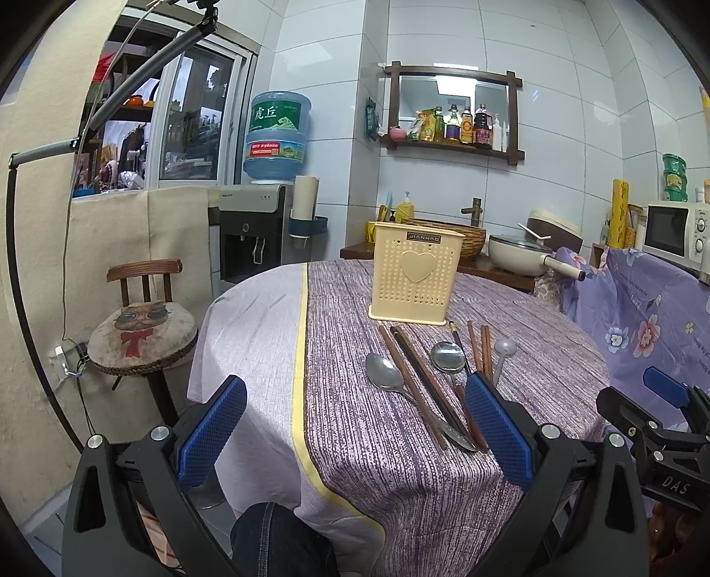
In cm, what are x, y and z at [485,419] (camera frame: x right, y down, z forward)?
(4.8, 4.5, 8.6)

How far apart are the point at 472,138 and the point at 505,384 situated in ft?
4.121

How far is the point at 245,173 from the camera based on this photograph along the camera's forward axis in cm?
107.4

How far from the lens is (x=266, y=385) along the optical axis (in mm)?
258

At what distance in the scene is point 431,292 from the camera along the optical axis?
16.62 inches

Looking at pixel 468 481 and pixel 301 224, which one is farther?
pixel 301 224

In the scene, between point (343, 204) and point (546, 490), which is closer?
point (546, 490)

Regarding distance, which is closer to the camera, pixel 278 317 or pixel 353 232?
pixel 278 317

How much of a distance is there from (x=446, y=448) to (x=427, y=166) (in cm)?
139.4

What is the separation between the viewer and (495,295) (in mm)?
633

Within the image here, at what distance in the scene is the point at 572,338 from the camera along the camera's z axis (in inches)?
15.93

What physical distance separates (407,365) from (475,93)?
1.505 meters

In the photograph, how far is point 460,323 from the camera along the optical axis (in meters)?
0.446

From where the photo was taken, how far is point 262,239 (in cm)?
97.1

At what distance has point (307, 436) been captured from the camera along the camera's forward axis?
0.658 ft

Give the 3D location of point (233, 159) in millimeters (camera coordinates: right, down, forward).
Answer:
(-559, -633, 1033)

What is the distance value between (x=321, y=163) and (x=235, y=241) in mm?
494

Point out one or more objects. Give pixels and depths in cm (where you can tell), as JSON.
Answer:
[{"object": "cream perforated utensil holder", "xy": [415, 275], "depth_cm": 41.2}, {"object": "microwave", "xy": [677, 233]}, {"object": "water dispenser", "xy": [262, 231]}, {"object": "cat cushion", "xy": [142, 329], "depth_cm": 50.5}, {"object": "purple striped cloth", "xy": [391, 444], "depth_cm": 19.9}]
